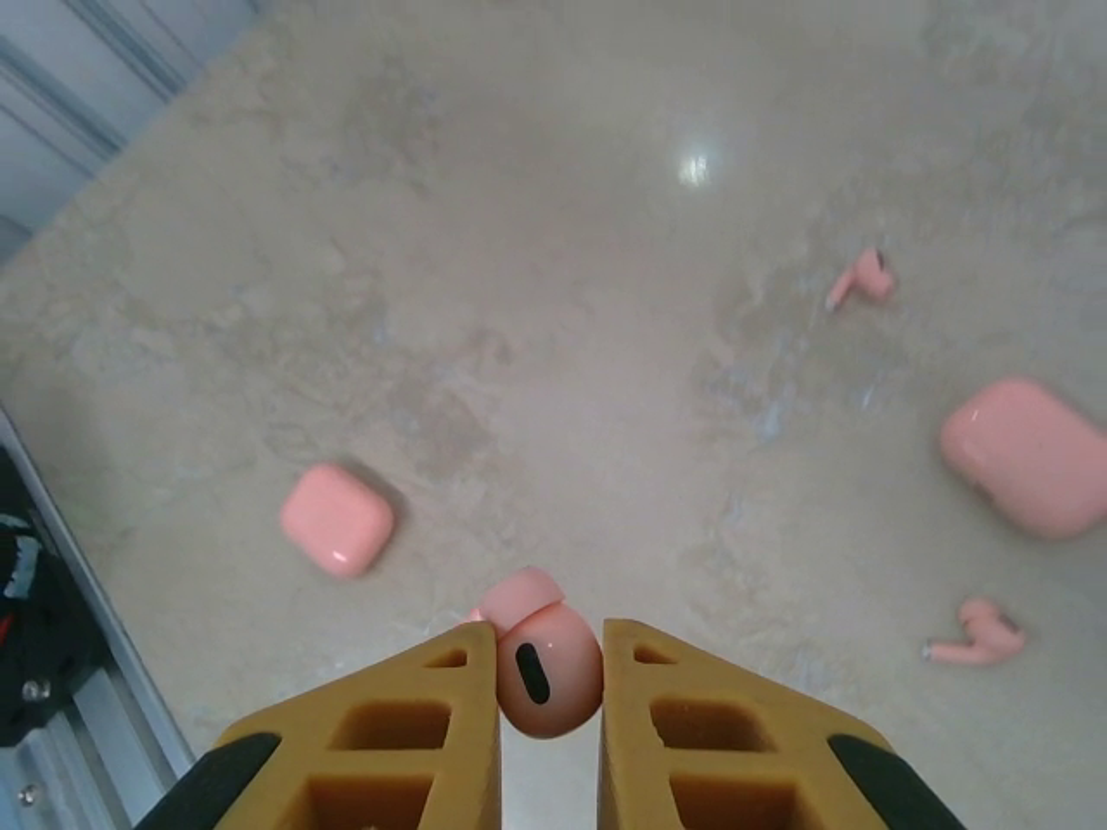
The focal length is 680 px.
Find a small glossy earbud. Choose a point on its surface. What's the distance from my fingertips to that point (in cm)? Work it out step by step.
Where the fingertips would meet: at (554, 656), depth ≈ 9.4 cm
Small glossy earbud: at (547, 657), depth ≈ 8.5 cm
Forward = object depth − fingertip depth = 8.5 − 9.4 = -0.9 cm
Right of the fingertips ≈ -0.1 cm
Down from the fingertips ≈ -0.3 cm
Distance = √(forward² + right² + down²) = √((-0.9)² + (-0.1)² + (-0.3)²) = 1.0 cm
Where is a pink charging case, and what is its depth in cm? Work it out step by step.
Pixel: (1035, 457)
Opposite edges: (995, 503), (1075, 413)
Span in the image = √((1075 − 995)² + (503 − 413)²) = 120 px
Real span ≈ 4.5 cm
Distance from the camera = focal length × real span / span in the image = 680 × 4.5 / 120 = 25.5 cm
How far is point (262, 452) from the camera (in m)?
0.389
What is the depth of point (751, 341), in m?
0.325
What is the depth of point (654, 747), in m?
0.062
